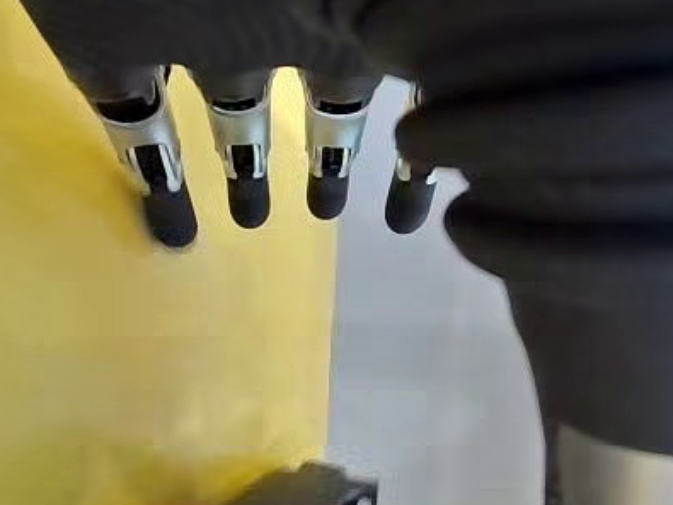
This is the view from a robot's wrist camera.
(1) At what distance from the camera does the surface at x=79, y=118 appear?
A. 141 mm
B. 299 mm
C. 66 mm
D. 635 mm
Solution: A
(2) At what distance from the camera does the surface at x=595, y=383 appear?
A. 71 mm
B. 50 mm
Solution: A
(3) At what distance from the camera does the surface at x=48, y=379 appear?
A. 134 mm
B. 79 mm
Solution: A
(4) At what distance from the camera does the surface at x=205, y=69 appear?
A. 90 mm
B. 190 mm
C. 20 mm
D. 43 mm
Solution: A
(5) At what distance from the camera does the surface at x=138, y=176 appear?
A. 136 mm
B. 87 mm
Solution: A
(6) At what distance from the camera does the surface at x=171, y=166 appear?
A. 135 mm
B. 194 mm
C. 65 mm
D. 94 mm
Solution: A
